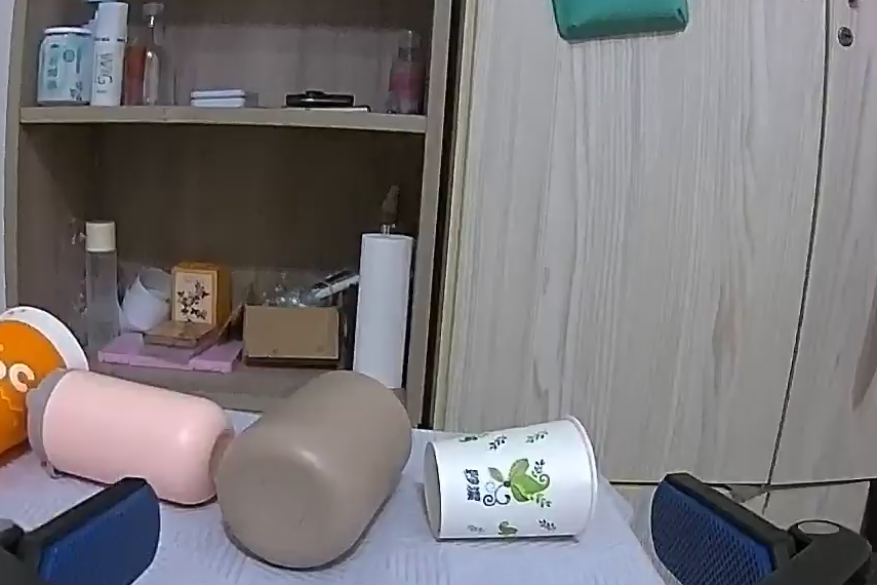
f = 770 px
The real width of the taupe metal cup at (x=312, y=472) is roughly 7.7 centimetres.
Looking through the camera, the taupe metal cup at (x=312, y=472) is about 35.2 centimetres away.
